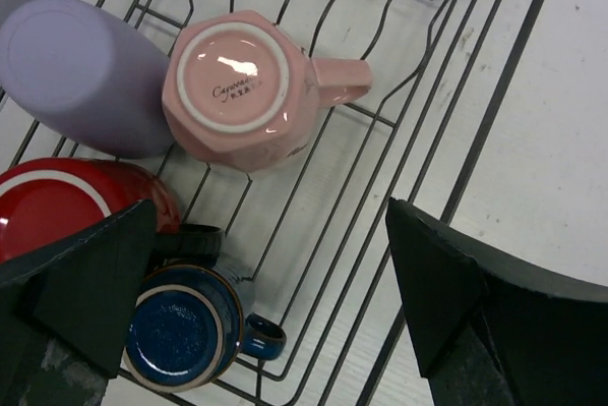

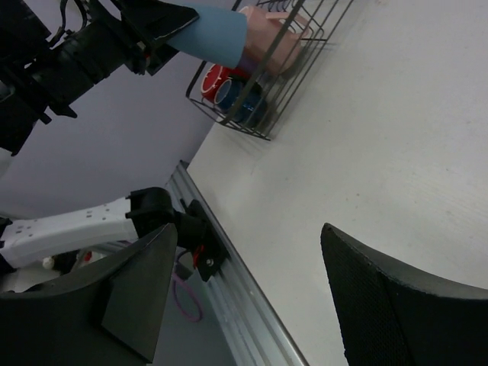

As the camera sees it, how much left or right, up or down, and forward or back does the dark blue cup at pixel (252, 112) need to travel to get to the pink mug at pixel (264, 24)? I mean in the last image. 2.1 centimeters to the right / 14.4 centimeters up / 0.7 centimeters back
